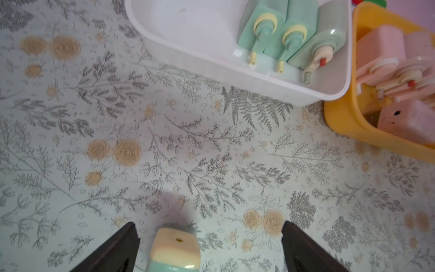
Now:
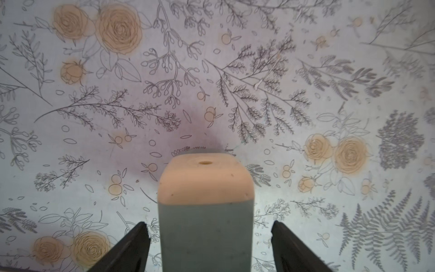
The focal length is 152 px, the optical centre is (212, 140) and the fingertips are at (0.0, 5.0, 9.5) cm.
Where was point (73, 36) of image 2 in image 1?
[98, 157]
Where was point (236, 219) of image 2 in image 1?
out of view
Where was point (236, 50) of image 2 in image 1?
[197, 161]
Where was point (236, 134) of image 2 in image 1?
[198, 213]
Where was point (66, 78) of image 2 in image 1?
[89, 182]
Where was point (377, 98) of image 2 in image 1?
[282, 185]
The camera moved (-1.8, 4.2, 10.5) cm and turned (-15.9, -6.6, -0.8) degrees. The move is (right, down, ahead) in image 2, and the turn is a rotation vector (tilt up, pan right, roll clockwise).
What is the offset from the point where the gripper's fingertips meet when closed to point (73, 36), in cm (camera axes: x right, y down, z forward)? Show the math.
Match in image 1: (98, 157)
Lens distortion: small, but non-square pixels can throw off triangulation
Depth: about 13.4 cm
Right of the camera: about -12.2 cm
Down from the camera: about -8.6 cm
Offset = (right, down, depth) - fingertips = (-12.2, -8.6, 13.4) - (0.0, 5.0, 9.5) = (-12.2, -13.6, 3.9) cm
If I closed now, would that point be between the fingertips? no
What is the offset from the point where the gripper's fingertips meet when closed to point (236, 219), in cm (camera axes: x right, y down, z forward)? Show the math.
Match in image 1: out of view, so can't triangulate
Depth: about 7.9 cm
Right of the camera: about 1.3 cm
Down from the camera: about 3.8 cm
Offset = (right, down, depth) - fingertips = (1.3, 3.8, 7.9) - (0.0, 5.0, 9.5) = (1.3, -1.2, -1.6) cm
If I closed now, would that point be between the fingertips? no
